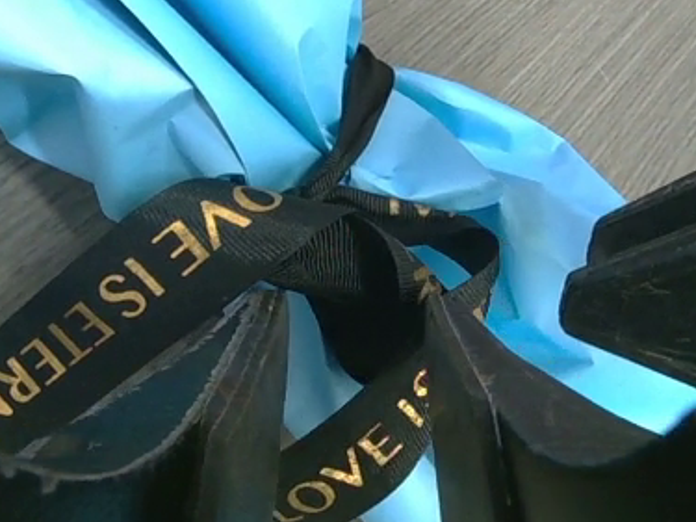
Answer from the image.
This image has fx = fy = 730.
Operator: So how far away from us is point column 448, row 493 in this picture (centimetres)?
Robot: 12.0 centimetres.
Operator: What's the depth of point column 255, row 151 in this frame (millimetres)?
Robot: 148 millimetres.
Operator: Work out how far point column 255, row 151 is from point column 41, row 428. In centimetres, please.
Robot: 7.2 centimetres.
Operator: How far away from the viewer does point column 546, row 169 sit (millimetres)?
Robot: 214 millimetres.
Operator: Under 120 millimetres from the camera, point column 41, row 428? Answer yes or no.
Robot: No.
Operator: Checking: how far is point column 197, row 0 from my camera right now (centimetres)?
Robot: 14.2 centimetres.
